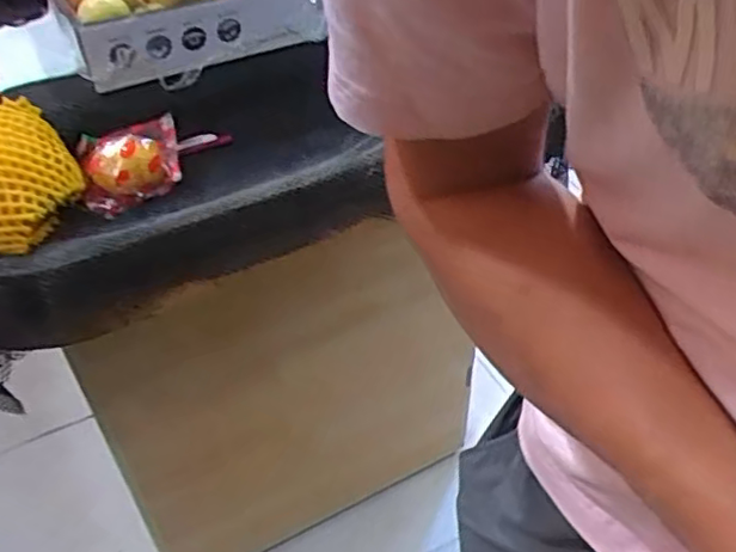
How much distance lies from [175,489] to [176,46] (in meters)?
0.70

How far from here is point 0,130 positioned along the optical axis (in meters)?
0.70

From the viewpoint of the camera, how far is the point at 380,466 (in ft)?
4.62

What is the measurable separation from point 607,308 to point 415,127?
0.12 m

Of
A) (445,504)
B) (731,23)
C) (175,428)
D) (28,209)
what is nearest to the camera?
(731,23)

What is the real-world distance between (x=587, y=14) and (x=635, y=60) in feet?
0.07

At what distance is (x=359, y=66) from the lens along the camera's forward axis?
31.2 centimetres

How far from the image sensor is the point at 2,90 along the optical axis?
768mm

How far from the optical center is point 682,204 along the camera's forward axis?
0.861 ft

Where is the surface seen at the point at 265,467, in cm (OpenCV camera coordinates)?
(-17.5, 32.8, 126.4)

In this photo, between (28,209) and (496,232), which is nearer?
(496,232)

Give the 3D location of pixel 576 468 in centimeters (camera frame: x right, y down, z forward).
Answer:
(13.2, 12.2, 46.8)

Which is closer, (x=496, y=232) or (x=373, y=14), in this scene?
(x=373, y=14)

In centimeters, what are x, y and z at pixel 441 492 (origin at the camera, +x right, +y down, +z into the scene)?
(14.1, 41.7, 142.0)

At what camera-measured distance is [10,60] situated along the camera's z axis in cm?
81.8

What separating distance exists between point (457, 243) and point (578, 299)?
6.4 cm

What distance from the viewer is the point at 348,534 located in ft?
4.66

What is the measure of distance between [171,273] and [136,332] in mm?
214

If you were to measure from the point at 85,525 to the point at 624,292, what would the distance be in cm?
149.0

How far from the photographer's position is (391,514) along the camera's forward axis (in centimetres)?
142.9

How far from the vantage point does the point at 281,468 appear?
128.6 cm

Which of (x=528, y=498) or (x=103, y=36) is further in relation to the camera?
(x=103, y=36)

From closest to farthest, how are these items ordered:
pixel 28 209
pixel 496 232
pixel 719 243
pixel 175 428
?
1. pixel 719 243
2. pixel 496 232
3. pixel 28 209
4. pixel 175 428
